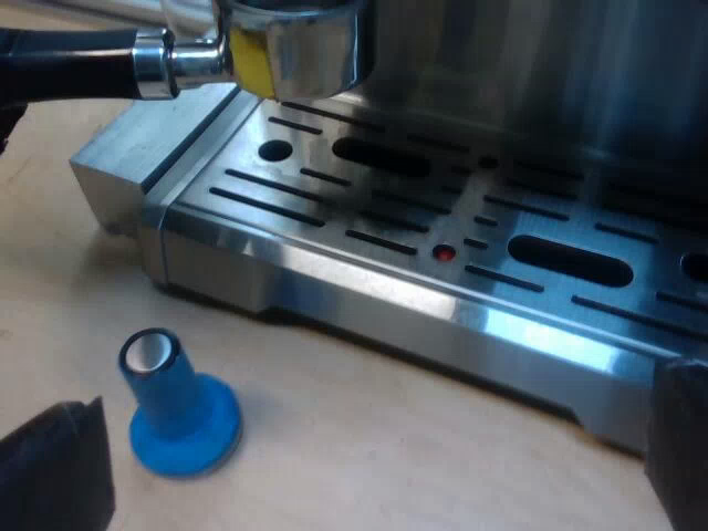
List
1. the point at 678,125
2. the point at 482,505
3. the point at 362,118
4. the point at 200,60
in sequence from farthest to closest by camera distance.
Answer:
the point at 362,118
the point at 678,125
the point at 482,505
the point at 200,60

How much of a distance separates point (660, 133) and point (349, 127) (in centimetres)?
16.1

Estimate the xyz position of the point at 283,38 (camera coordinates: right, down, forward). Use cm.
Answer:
(-2.7, -8.1, 23.0)

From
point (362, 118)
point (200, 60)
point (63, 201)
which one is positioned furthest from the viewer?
point (63, 201)

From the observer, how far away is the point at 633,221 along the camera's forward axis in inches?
12.78

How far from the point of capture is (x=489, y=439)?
0.317m

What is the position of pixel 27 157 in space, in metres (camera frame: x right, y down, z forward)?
(-0.230, -0.082, 0.466)

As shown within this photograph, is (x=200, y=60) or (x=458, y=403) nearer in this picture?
(x=200, y=60)

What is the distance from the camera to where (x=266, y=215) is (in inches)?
13.33

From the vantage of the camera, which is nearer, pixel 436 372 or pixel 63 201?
pixel 436 372

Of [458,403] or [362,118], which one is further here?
[362,118]

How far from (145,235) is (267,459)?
13.2 centimetres

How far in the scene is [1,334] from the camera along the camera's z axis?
370 mm

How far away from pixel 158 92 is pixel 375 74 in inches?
6.09

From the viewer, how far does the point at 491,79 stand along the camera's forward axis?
0.351m

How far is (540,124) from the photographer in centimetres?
35.8

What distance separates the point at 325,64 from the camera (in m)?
0.239

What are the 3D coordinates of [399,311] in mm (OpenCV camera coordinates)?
(16, 15, 309)

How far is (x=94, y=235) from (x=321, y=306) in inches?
6.76

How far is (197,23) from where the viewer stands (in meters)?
0.464

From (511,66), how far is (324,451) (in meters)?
0.211

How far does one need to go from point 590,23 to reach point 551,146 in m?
0.068

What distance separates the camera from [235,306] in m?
0.375
